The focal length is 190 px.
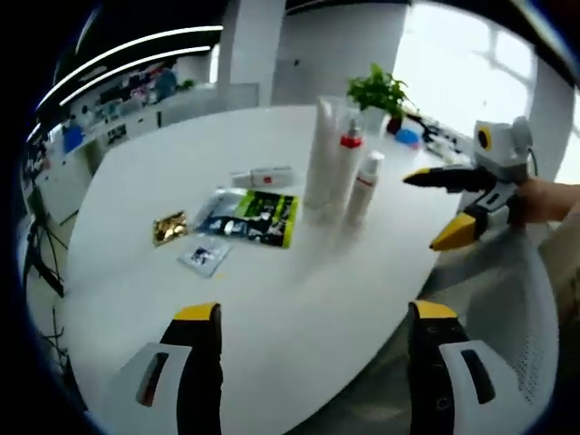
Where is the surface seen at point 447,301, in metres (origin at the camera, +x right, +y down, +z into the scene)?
(0.208, 0.117, 0.214)

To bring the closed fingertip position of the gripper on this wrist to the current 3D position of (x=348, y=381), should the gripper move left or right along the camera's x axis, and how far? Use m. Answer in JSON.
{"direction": "right", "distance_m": 0.042}

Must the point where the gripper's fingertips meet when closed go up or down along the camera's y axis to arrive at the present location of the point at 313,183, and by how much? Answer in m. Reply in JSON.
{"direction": "up", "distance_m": 0.103}

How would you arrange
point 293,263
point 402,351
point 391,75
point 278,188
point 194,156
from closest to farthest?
1. point 402,351
2. point 293,263
3. point 278,188
4. point 194,156
5. point 391,75

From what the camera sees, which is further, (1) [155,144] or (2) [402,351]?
(1) [155,144]

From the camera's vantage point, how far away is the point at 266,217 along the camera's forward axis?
29.4 cm

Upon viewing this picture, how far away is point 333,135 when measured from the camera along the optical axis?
21.9 centimetres

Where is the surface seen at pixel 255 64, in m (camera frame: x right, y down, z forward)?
(-0.717, -2.130, 1.867)

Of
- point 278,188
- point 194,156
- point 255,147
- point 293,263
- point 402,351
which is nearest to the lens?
point 402,351

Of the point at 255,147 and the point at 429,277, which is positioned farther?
the point at 255,147

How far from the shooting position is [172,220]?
263 mm

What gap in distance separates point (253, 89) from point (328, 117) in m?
1.910

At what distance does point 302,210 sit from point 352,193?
0.090 metres

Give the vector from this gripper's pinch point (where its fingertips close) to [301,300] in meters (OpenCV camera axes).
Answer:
(-0.005, 0.037, 0.082)

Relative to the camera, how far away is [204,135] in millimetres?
575

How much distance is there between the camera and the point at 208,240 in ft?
0.810

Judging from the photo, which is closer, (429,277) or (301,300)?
(301,300)

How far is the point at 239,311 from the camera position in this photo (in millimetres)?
185

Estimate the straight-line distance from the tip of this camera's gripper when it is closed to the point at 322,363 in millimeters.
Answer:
96

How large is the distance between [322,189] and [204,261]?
188 millimetres

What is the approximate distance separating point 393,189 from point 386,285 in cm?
27.4

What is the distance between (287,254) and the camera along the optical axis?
0.253 meters

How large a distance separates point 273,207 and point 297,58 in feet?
10.684

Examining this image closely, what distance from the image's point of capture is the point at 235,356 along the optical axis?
0.479 feet

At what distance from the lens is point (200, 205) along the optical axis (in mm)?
301

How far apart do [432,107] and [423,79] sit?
0.362m

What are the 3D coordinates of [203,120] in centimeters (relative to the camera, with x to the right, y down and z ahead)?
(-51.3, -49.8, 74.3)
